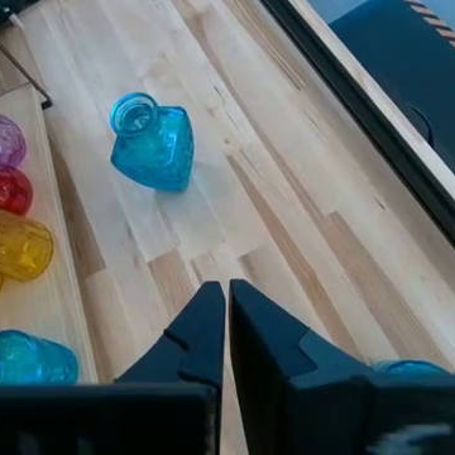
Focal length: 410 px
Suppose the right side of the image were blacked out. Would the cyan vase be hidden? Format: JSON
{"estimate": "no"}

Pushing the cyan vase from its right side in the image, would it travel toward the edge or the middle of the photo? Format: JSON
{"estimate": "the edge"}

